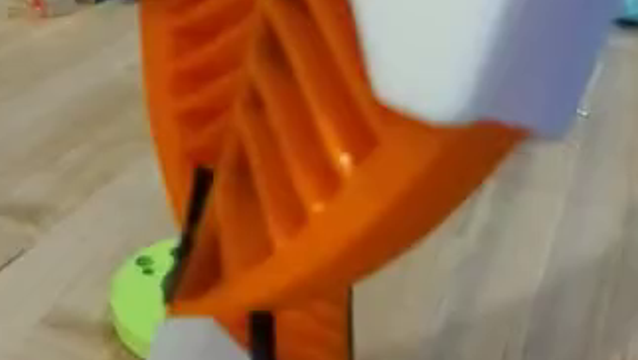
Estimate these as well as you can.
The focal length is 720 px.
### Distance of pixel column 475, row 143 from the lens (cm)? Round it. Number only.
10

### how far away is pixel column 538, row 107 from the camera in this shot
(in cm) Round it. Number only.
10

### In terms of distance from the camera, does pixel column 8, row 333 exceed pixel column 232, row 295? True or false?
True

### Estimate, in the real 3D scene, the distance from pixel column 232, row 295 to pixel column 8, row 333. (in cm) Round it. Number only.
28

